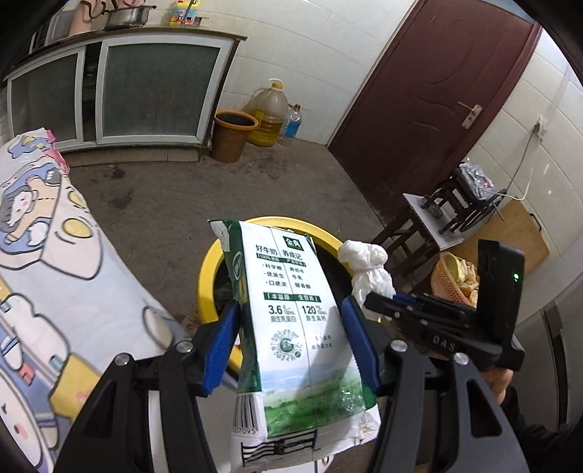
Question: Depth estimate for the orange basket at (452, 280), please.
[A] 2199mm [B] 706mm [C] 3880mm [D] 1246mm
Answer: B

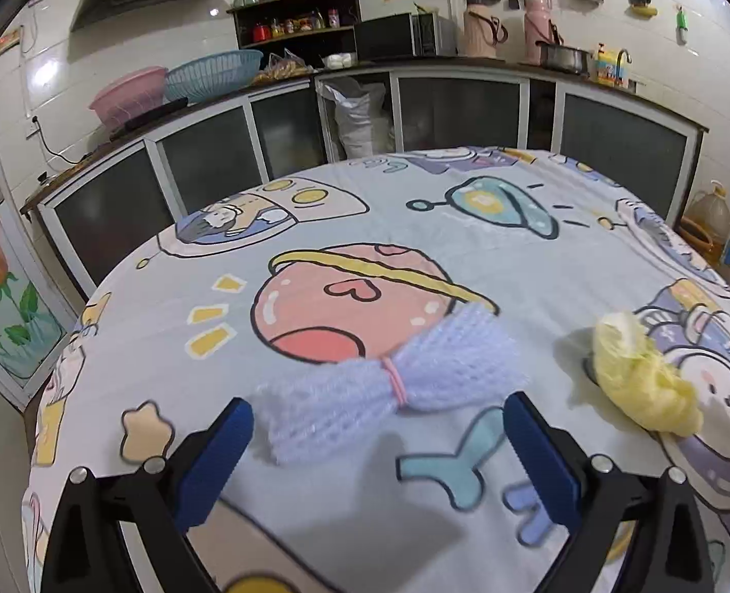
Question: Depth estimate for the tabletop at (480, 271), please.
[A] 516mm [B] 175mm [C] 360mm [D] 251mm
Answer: D

